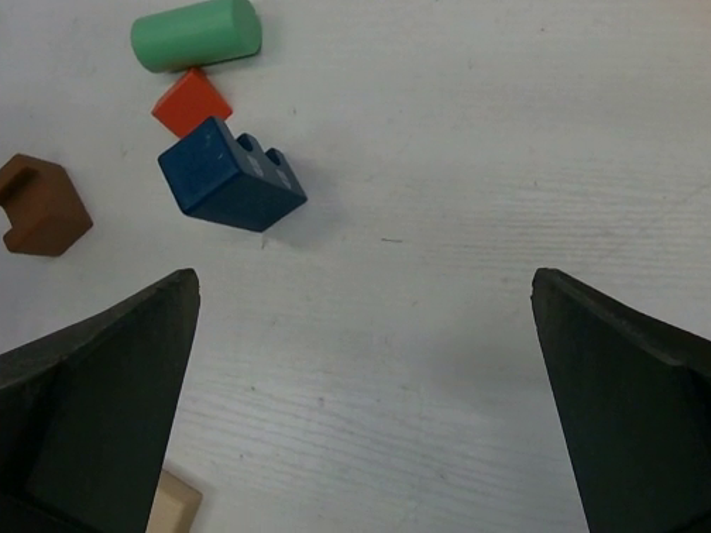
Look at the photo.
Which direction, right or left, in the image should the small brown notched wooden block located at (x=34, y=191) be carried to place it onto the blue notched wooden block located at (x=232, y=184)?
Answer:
right
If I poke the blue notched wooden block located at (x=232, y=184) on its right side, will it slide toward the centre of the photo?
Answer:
no
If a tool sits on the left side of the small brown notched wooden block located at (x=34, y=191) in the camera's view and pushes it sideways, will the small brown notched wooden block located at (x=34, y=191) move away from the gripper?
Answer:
no
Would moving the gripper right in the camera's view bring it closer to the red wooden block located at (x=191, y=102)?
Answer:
no
